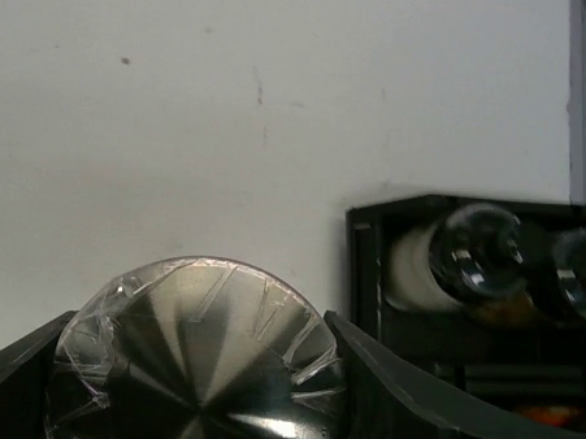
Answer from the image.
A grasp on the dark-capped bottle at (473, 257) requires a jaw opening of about 58 millimeters.
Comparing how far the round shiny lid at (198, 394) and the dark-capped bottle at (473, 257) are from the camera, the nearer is the round shiny lid.
